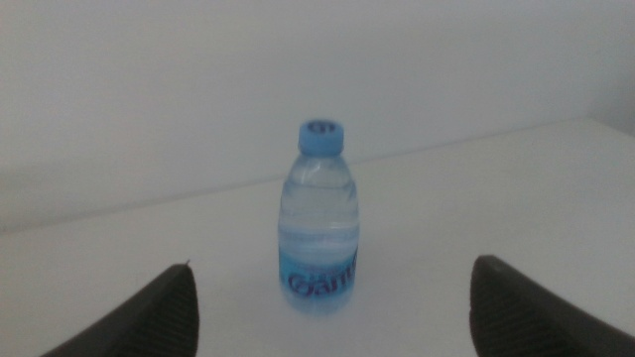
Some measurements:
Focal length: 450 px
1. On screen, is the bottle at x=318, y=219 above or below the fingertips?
Above
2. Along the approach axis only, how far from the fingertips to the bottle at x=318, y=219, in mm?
198
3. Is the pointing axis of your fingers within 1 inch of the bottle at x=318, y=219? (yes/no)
No
